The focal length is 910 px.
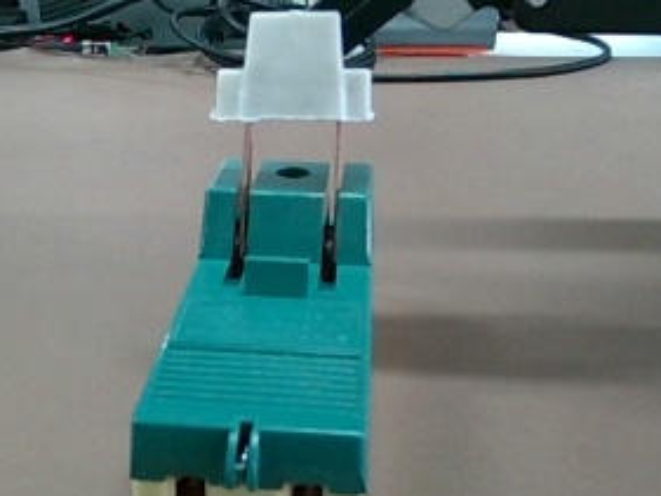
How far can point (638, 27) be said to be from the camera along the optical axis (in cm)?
25.2

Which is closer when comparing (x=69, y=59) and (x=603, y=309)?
(x=603, y=309)

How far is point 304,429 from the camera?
16.2 centimetres

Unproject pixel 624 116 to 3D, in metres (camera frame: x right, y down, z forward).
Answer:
(0.153, -0.069, 0.491)

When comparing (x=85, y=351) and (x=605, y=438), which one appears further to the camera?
(x=85, y=351)

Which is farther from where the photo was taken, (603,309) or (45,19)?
(45,19)

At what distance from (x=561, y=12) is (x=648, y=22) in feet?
0.07

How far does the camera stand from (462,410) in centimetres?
22.1

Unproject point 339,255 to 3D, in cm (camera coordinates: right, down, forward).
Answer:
(0.2, 0.2, 22.2)

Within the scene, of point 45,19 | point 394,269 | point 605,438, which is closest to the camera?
point 605,438

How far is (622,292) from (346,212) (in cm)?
10.8

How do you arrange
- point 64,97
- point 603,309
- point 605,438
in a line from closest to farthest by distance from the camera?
1. point 605,438
2. point 603,309
3. point 64,97

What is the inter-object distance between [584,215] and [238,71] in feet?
0.60

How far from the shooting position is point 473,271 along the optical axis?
0.30 meters

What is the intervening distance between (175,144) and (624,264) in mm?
235

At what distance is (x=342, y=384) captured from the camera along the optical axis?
17.4 centimetres

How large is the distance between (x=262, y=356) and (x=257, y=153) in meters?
0.26

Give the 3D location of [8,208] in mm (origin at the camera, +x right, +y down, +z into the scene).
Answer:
(-132, -16, 365)

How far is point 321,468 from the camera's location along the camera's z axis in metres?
0.16

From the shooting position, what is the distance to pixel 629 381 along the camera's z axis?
0.23 metres

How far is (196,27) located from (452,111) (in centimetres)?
26.6

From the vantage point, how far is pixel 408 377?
0.24 meters

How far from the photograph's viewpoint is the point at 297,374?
17.8 centimetres
